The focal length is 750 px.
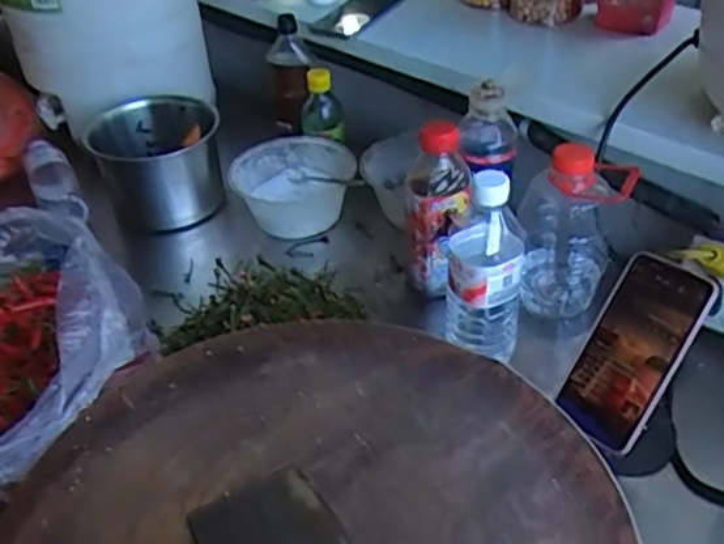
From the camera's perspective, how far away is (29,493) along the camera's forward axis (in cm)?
58.6

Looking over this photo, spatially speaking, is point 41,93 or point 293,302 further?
point 41,93

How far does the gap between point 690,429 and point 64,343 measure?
640 millimetres

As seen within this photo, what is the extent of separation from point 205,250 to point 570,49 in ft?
1.887

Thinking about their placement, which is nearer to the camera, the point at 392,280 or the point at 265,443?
the point at 265,443

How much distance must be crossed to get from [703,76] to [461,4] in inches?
17.39

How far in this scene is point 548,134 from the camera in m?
0.935

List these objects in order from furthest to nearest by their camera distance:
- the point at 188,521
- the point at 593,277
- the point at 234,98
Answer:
the point at 234,98, the point at 593,277, the point at 188,521

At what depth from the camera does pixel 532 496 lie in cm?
57.2

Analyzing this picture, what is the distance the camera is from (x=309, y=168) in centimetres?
108.4

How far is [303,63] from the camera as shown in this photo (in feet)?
3.763

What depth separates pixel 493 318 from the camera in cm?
73.1

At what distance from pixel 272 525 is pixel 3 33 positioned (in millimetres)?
964

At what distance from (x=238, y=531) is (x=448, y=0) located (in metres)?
0.878

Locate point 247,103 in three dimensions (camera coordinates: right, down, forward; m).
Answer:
(-0.187, -0.275, 1.230)

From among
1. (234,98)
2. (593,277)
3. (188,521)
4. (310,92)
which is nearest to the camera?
(188,521)

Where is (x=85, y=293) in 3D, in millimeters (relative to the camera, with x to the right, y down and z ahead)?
(-251, 20, 685)

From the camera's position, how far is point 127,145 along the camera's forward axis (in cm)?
107.5

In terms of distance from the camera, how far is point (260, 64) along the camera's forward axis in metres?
1.193

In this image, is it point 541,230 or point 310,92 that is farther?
point 310,92

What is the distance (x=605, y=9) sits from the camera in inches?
40.17

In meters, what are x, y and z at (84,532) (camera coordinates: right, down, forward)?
(-0.206, 0.193, 0.557)

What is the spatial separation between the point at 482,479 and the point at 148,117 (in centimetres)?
71.4
